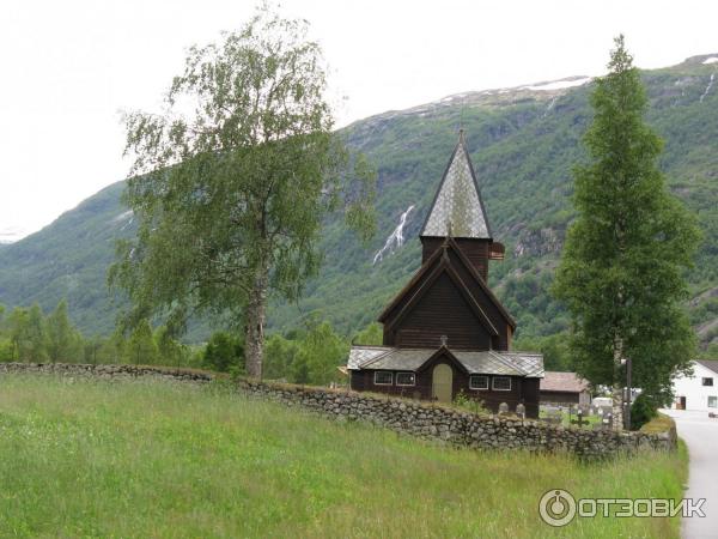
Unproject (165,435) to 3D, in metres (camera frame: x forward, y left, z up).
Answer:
(20.09, 4.59, -3.94)

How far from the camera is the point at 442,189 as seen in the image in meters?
43.8

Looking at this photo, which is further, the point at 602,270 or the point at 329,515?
the point at 602,270

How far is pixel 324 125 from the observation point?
106 ft

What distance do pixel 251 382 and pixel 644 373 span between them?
14607 millimetres

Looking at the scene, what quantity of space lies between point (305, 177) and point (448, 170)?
1482 cm

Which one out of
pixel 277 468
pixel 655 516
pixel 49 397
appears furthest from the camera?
pixel 49 397

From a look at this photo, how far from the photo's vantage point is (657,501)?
52.7ft

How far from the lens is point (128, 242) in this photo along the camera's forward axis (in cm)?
3234

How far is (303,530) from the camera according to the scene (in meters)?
14.2

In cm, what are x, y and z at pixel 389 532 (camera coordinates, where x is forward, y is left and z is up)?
(1384, -50, -430)

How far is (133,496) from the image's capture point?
14844mm

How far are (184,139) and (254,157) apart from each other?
3.40 m

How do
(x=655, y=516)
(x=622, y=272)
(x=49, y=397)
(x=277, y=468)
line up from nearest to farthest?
(x=655, y=516) → (x=277, y=468) → (x=49, y=397) → (x=622, y=272)

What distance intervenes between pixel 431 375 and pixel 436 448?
12.1 meters

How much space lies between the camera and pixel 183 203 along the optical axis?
104 feet

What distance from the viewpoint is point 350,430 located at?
25531mm

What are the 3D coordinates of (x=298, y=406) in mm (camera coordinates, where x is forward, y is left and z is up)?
(27453, 1962, -4450)

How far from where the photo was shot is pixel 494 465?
2269 cm

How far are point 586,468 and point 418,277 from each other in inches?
679

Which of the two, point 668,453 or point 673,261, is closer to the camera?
point 668,453

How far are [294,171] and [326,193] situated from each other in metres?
2.08
